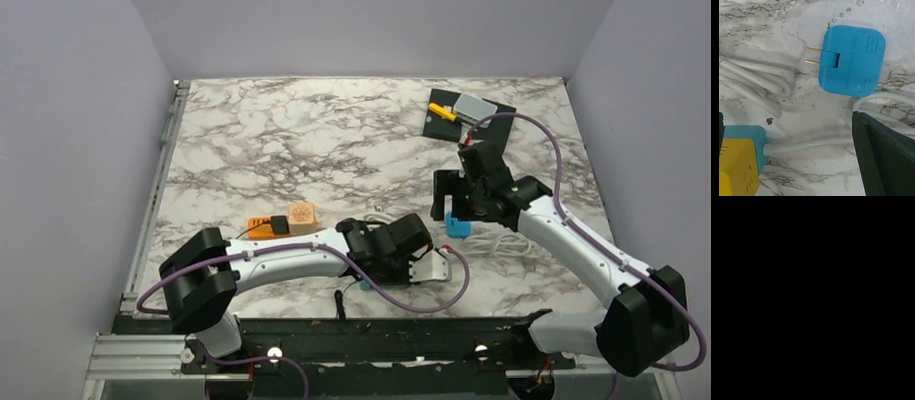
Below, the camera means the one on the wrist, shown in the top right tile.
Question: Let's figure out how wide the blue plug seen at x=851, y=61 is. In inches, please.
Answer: I'd estimate 2.3 inches.

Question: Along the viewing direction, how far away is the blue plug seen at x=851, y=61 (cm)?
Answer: Depth: 22.2 centimetres.

